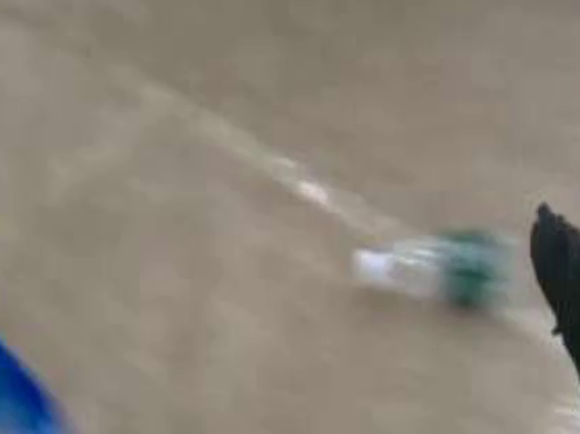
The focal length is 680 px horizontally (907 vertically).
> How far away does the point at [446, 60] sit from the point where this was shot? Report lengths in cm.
Approximately 117.1 cm
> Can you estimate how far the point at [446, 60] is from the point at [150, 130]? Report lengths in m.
Approximately 0.501 m
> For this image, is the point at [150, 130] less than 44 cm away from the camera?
No
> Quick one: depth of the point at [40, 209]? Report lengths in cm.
Approximately 93.0 cm
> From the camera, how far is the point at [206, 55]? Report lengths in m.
Approximately 1.180 m
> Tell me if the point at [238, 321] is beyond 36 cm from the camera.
Yes
